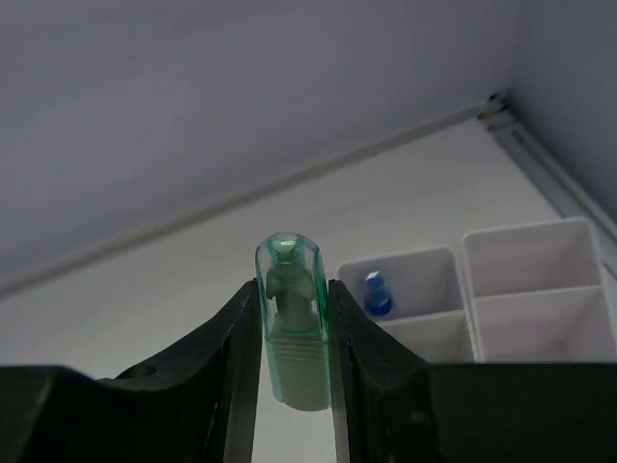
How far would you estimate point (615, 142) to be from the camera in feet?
1.475

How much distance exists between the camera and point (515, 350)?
386 mm

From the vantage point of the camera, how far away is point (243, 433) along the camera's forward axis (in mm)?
100

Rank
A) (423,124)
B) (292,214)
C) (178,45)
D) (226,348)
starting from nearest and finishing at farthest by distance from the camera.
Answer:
(226,348) < (178,45) < (292,214) < (423,124)

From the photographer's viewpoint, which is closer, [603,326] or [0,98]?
[603,326]

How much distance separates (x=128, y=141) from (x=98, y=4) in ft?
0.511

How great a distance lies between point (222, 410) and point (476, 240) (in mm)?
297

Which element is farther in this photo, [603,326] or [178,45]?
[178,45]

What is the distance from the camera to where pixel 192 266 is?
0.552 metres

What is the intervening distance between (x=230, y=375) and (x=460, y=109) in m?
0.619

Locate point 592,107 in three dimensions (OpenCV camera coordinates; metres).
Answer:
(0.314, -0.137, 0.465)

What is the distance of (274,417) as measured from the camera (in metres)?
0.416

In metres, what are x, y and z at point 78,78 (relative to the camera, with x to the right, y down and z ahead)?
(-0.241, -0.160, 0.444)

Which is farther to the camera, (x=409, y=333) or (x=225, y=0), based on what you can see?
(x=225, y=0)

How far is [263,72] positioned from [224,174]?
15.6 centimetres

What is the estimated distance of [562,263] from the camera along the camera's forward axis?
1.136ft

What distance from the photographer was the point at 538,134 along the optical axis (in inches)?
22.54

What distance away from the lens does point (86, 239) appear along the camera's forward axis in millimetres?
611

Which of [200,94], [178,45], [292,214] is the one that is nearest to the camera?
[178,45]

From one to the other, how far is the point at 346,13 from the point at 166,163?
284 mm

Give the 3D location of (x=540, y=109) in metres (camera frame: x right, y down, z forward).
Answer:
(0.306, -0.161, 0.557)

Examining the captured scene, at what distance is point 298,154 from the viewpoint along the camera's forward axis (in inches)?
23.64
